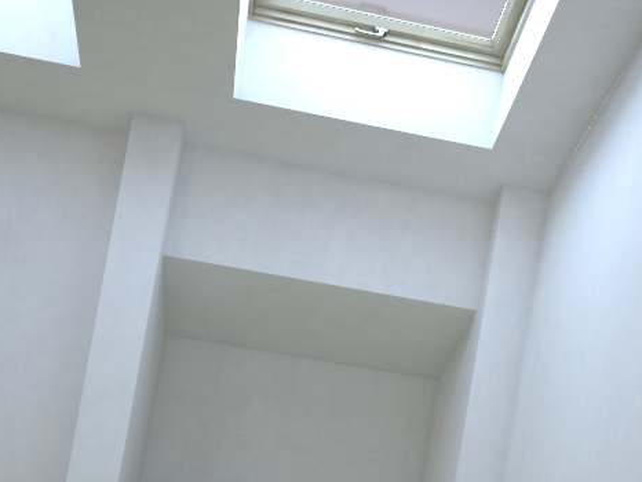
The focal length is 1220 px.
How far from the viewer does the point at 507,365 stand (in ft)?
16.8

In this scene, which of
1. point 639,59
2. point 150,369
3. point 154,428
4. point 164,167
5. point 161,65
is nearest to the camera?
point 639,59

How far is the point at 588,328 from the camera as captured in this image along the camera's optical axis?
421 cm

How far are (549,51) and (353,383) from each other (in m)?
2.33

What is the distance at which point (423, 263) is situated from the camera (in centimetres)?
533

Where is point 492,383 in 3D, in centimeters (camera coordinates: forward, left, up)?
(513, -73, -61)

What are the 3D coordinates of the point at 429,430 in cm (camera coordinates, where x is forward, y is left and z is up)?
(611, -54, -95)

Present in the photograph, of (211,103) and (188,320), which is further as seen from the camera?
(188,320)

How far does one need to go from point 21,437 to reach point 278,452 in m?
1.36

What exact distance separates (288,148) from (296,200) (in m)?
0.24

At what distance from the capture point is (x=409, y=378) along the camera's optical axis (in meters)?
6.13

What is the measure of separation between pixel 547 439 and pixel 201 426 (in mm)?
2129

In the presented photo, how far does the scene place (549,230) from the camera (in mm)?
5098

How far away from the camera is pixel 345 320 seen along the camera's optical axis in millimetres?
5624

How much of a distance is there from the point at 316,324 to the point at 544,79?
178cm

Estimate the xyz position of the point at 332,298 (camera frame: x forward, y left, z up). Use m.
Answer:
(5.43, -0.05, -0.25)

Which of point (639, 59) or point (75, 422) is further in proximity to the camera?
point (75, 422)

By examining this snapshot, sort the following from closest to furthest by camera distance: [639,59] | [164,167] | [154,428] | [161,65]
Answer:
[639,59] < [161,65] < [164,167] < [154,428]

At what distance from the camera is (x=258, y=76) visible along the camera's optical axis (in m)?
4.97

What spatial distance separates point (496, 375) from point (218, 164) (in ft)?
4.87

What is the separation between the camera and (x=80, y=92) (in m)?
5.11

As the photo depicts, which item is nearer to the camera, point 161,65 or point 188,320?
point 161,65

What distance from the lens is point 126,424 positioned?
505 cm
